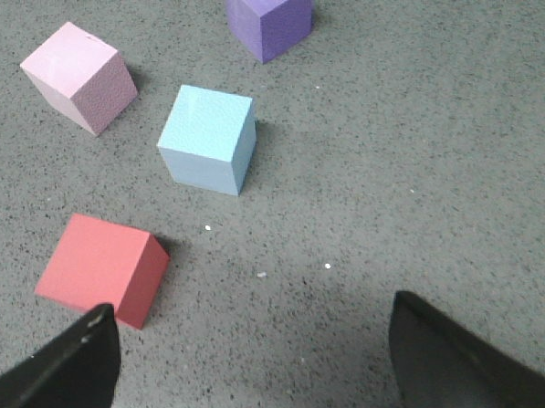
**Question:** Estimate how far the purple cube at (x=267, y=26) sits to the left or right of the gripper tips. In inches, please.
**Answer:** 0.4 in to the right.

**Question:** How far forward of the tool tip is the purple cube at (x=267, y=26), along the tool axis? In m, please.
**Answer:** 0.338 m.

